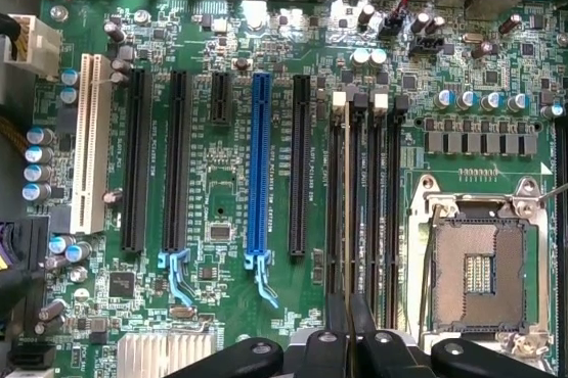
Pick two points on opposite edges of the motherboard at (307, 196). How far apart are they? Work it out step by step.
Actual span ≈ 25.6 cm
Edges: (24, 193), (528, 199)
Span in pixels = sqrt((528 - 24)^2 + (199 - 193)^2) = 504 px
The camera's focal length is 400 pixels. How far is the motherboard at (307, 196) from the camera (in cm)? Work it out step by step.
Depth = focal length * actual span / span in pixels = 400 * 25.6 / 504 = 20.3 cm
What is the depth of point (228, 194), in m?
0.209
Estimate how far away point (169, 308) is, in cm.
20.3
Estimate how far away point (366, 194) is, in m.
0.212
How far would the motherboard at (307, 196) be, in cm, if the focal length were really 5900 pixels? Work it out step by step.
Depth = focal length * actual span / span in pixels = 5900 * 25.6 / 504 = 299.7 cm
